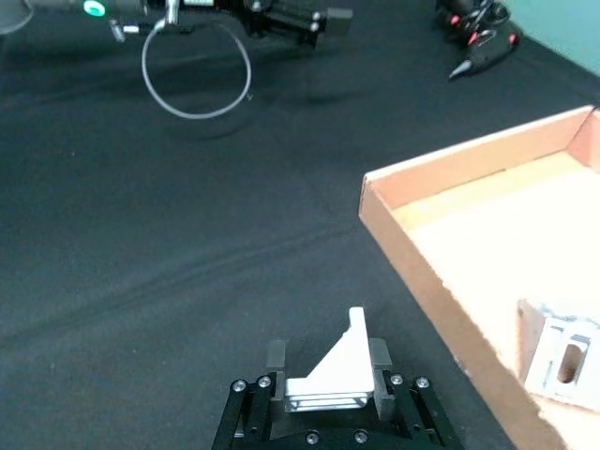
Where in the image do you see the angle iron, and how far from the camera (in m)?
[339,364], 0.149 m

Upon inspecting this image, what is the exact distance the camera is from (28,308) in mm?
227

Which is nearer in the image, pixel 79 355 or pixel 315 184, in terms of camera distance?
pixel 79 355

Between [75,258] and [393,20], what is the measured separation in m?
0.461

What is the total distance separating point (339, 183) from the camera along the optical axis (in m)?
0.293

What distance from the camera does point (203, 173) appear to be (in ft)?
0.983

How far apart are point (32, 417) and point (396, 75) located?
410 millimetres

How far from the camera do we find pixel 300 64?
40.8cm

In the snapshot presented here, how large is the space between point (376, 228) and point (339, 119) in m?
0.139

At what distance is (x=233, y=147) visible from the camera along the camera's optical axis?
32.0cm

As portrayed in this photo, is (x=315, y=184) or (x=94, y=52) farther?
(x=94, y=52)

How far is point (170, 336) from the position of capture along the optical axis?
216 millimetres

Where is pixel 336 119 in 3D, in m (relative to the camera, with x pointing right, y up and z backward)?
(0.034, 0.099, -0.344)

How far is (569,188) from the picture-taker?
285 mm

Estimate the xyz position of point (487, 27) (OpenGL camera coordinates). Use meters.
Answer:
(0.204, 0.214, -0.395)

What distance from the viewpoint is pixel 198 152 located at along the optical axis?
12.45 inches

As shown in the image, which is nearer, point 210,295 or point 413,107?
point 210,295

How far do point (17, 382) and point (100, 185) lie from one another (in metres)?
0.151
